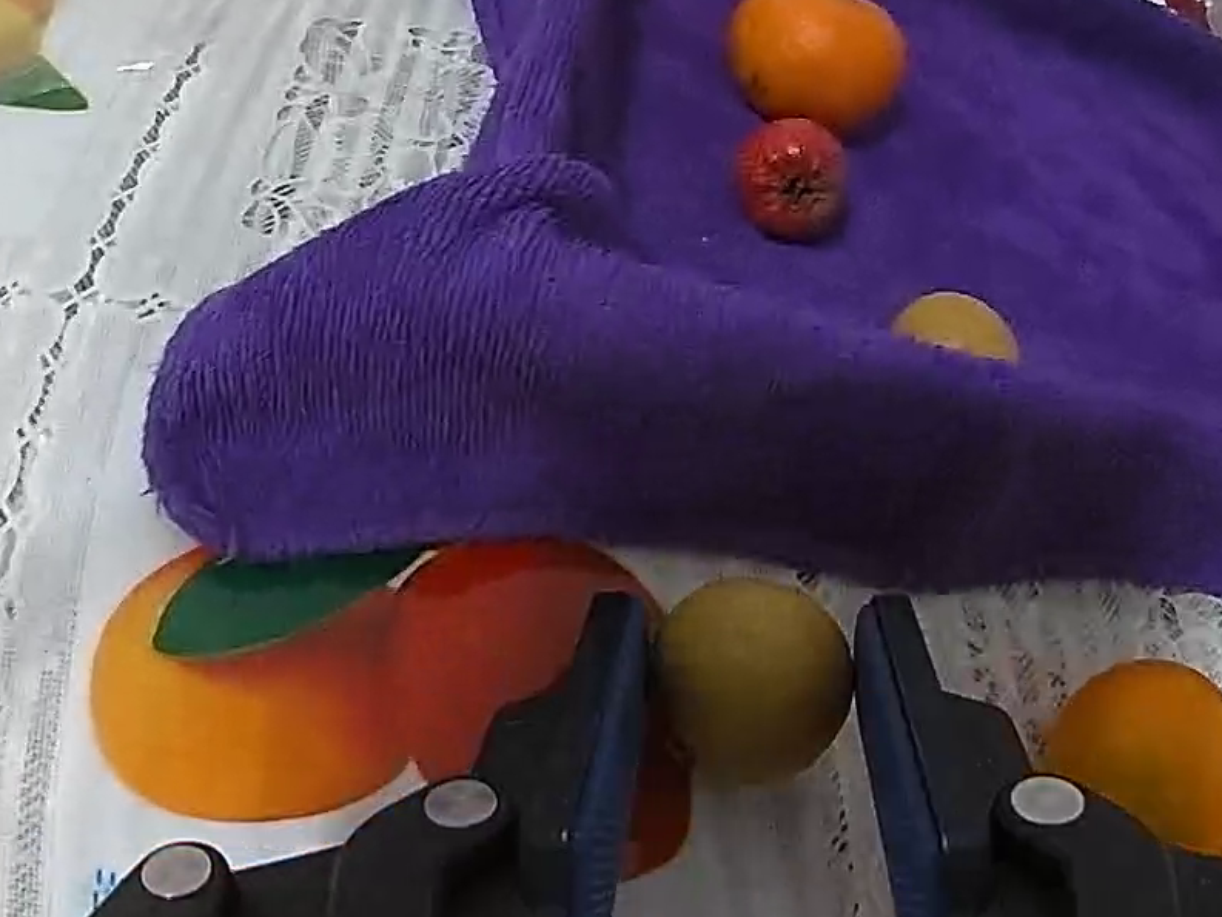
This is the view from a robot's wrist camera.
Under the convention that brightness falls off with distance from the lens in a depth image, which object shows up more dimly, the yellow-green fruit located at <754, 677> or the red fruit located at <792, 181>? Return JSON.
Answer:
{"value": "the red fruit"}
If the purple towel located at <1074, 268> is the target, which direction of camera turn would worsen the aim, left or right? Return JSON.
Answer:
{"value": "left"}
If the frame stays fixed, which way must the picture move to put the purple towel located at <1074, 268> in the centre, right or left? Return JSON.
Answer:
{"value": "left"}
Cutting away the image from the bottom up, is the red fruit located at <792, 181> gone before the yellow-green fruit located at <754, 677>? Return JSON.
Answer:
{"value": "no"}
